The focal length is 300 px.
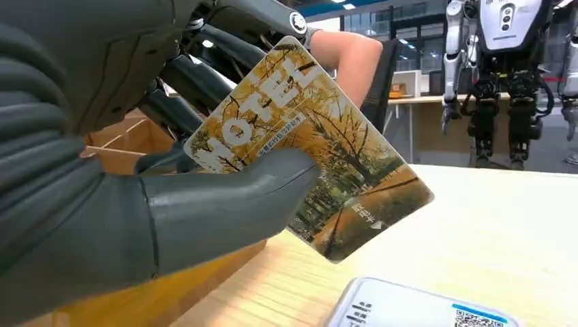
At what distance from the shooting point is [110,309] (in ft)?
0.524

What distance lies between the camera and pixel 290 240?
0.296m

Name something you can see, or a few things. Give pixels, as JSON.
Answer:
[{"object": "sensor", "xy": [416, 307]}, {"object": "hotel card", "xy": [320, 150]}]

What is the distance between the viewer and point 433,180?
1.463 feet
